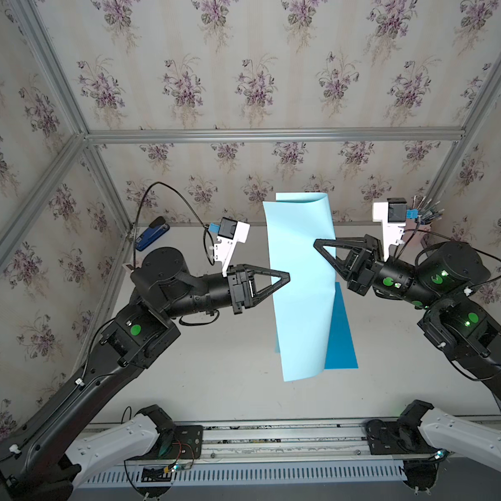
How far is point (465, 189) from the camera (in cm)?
101.1
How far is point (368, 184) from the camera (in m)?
1.154
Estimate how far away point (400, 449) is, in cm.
73.7
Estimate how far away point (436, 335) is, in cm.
44.1
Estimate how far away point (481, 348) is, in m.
0.419
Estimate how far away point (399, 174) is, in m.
1.114
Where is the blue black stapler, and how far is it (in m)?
(158, 227), 1.169 m
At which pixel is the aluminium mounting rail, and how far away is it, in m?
(345, 442), 0.761 m
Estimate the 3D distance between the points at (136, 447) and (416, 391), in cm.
69.5
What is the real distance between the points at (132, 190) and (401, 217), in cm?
100.0
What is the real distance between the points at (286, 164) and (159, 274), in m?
0.793
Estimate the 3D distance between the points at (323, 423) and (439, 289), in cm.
53.1
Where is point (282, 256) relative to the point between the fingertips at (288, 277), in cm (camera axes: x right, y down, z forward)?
-1.1, -3.6, -0.7
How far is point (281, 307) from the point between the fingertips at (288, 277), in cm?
5.1
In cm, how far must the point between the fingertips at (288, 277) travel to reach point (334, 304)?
9.2
